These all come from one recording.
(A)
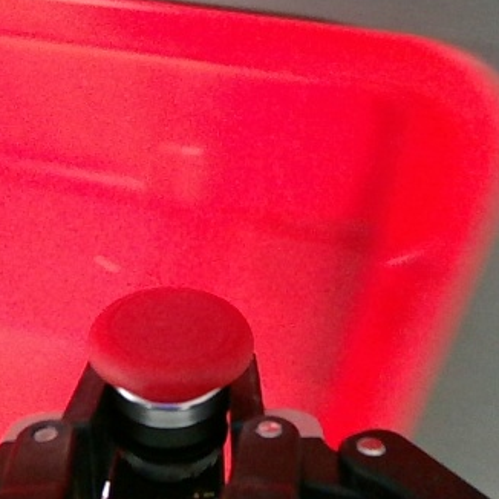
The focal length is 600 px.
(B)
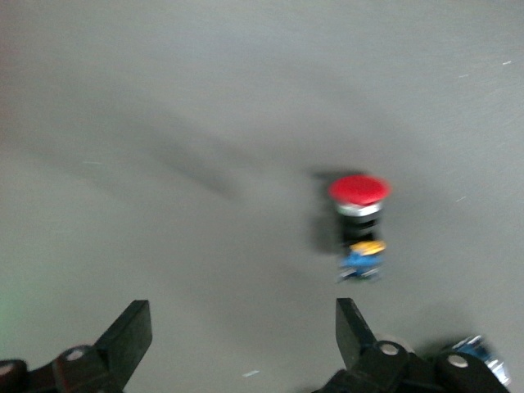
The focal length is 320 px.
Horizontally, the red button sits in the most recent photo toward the right.
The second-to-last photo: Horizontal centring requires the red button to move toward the right.
